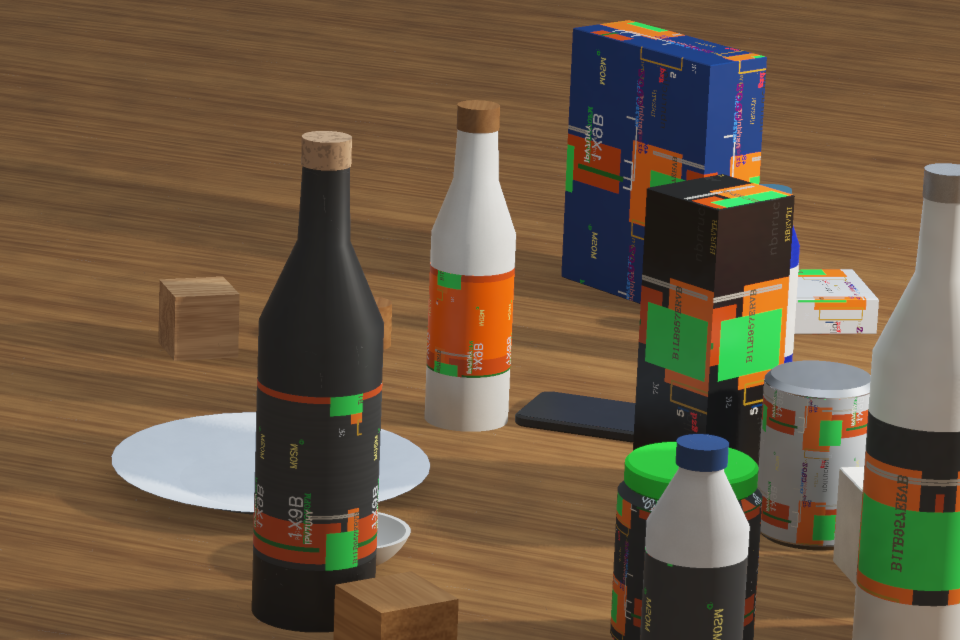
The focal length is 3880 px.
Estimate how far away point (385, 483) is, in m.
2.604
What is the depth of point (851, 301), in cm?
302.5
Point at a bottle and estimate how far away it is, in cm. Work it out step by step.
Location: (471, 285)
Edges: (465, 431), (479, 100)
Span in pixels = √((479 − 465)² + (431 − 100)²) = 331 px
Actual span ≈ 23.6 cm
Distance = focal length × actual span / span in pixels = 3880 × 23.6 / 331 = 276.6 cm
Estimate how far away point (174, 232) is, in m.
3.247
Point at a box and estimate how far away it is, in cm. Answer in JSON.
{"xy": [834, 303], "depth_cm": 302.3}
